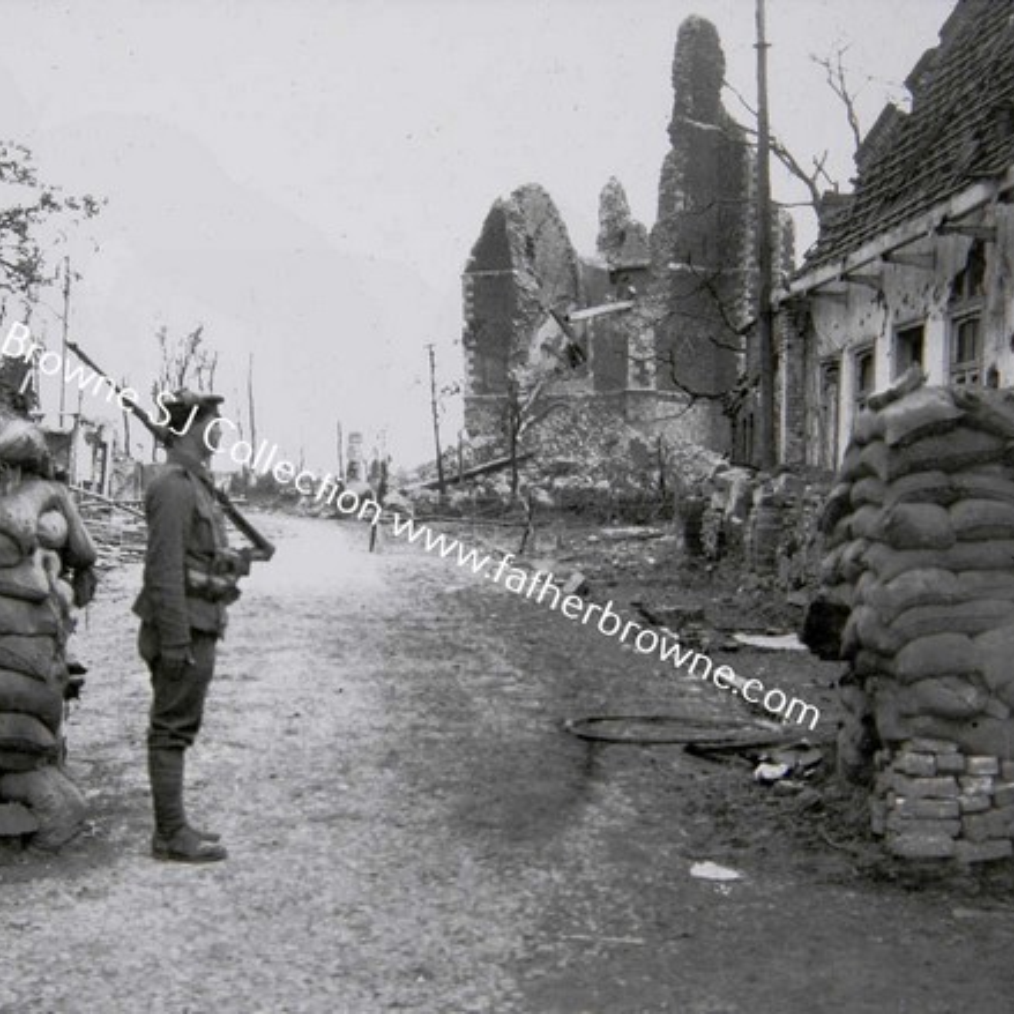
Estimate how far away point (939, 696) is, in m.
5.24
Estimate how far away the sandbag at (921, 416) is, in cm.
553.9
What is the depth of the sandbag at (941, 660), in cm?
525.8
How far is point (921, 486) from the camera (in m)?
5.50
